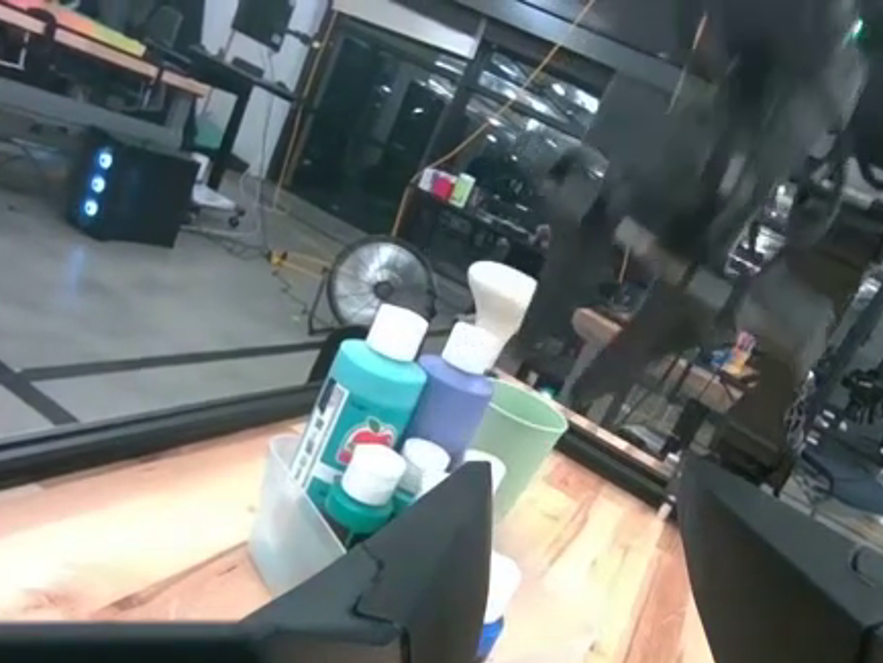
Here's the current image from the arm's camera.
**Is the bottle seen at (376,380) positioned on the left of my jaws?**
Yes.

**Looking at this image, is the cap seen at (398,329) to the left of the gripper?**
Yes.

**With a forward move of 0.6 metres, do the fingertips end up beyond where they'd be level with the cap seen at (398,329)?**
Yes.

